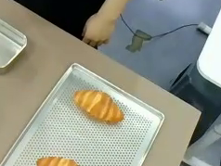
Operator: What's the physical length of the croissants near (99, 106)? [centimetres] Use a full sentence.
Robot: The longest measurement of the croissants near (99, 106) is around 12.8 cm.
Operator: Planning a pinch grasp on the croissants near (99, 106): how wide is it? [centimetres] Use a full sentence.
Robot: The estimated width of the croissants near (99, 106) is 8.1 cm.
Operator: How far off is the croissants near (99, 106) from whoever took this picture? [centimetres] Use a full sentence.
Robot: Along the camera's viewing axis, the croissants near (99, 106) is 86.7 cm out.
